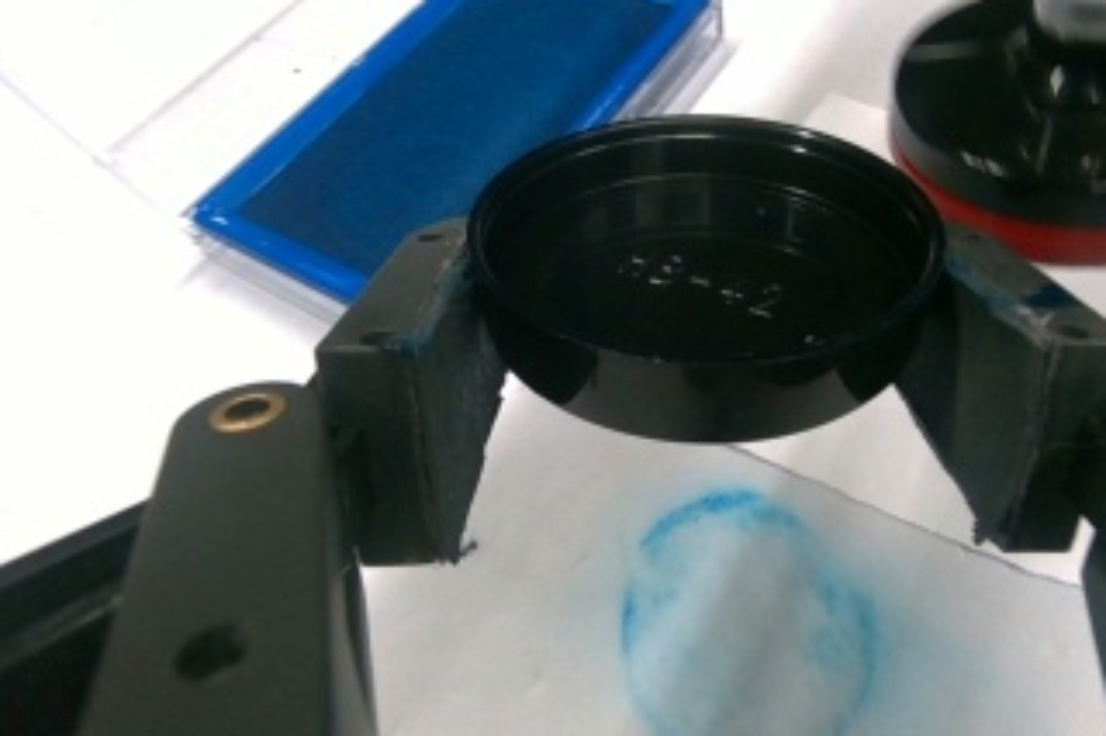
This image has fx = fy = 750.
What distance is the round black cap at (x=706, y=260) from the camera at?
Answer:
9.3 cm from the camera.
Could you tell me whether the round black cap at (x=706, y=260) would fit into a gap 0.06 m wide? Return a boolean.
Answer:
True
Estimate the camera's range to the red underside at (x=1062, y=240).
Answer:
About 10.3 cm from the camera.
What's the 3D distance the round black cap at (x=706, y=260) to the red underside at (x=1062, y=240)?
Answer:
About 5.1 cm.
